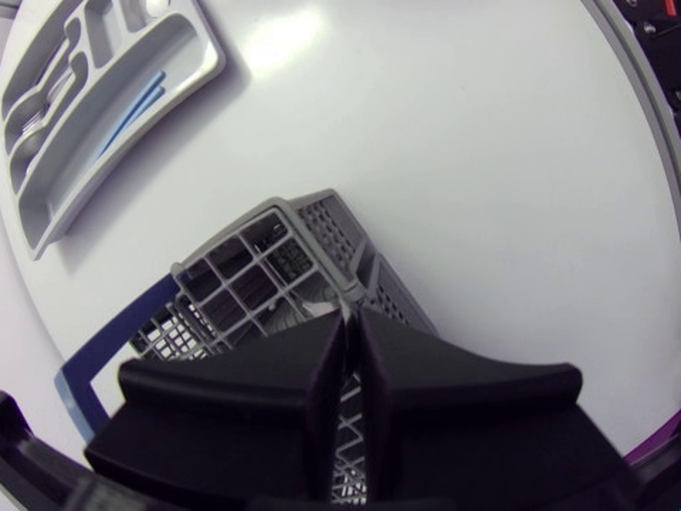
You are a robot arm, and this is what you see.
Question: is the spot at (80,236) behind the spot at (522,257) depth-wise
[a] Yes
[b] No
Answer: [a] Yes

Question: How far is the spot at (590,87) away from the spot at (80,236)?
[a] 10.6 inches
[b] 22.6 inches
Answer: [b] 22.6 inches

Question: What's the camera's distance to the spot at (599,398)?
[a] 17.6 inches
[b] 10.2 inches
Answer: [b] 10.2 inches

